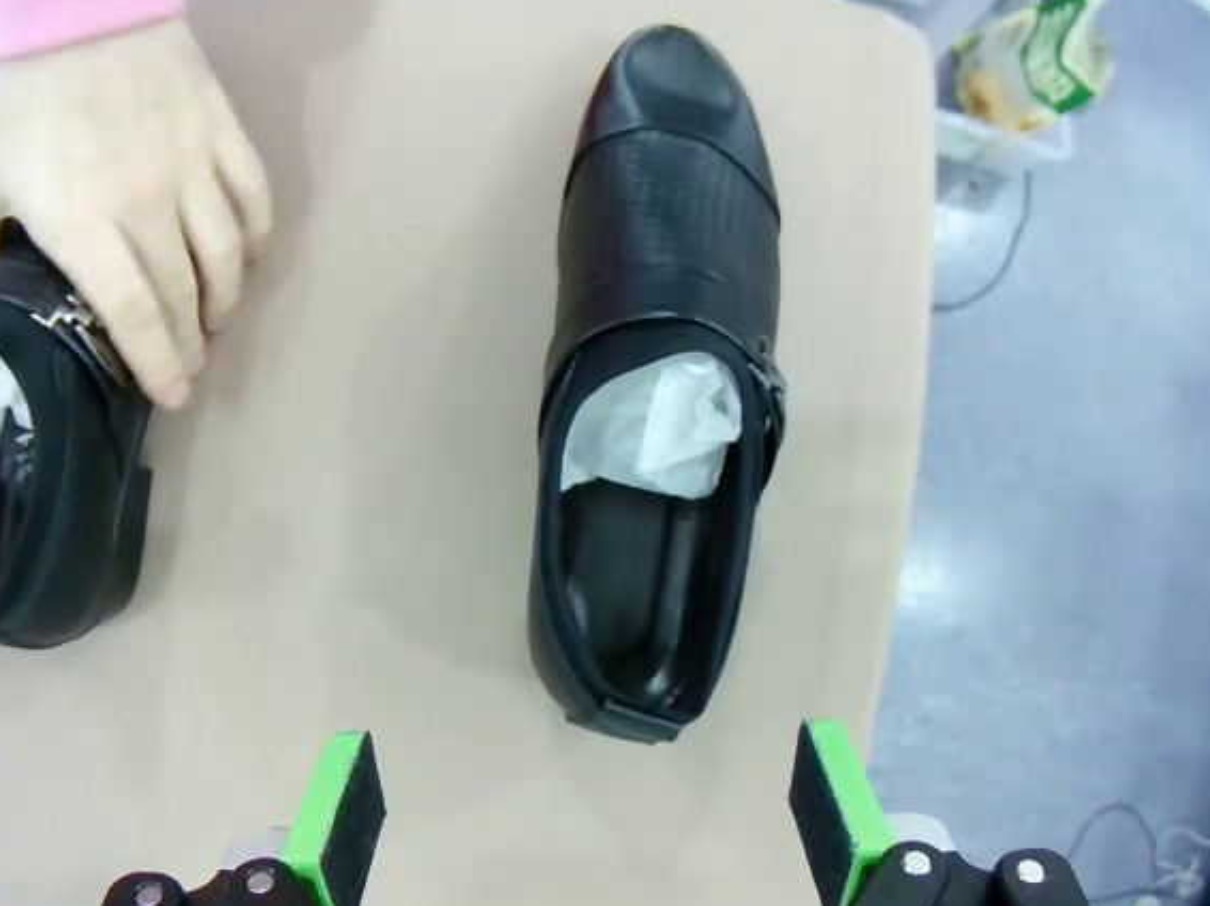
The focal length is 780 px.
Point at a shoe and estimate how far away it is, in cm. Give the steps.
Location: (668, 251)
Edge pixels: (546, 372), (782, 397)
Apparent size = sqrt((782 - 546)^2 + (397 - 372)^2) = 237 px
Physical size ≈ 7.1 cm
Depth = focal length * physical size / apparent size = 780 * 7.1 / 237 = 23.4 cm
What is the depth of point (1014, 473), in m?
1.203
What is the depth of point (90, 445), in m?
0.238
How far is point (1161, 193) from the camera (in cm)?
119.3
